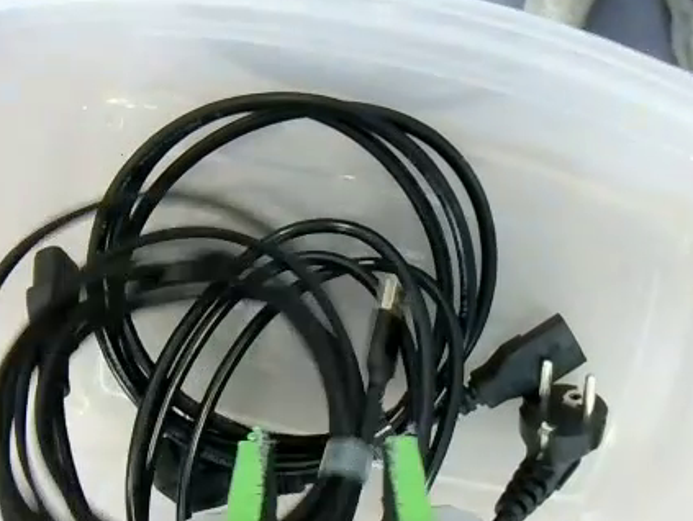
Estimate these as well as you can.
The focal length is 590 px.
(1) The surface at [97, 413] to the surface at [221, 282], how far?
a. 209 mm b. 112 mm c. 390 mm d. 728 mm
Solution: b
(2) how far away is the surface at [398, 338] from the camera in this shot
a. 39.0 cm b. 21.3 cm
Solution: b
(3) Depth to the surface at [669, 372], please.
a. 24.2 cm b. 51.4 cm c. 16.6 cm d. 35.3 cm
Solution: a
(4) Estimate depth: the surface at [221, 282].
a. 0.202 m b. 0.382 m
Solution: a
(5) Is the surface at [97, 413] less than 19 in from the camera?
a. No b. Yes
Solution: b
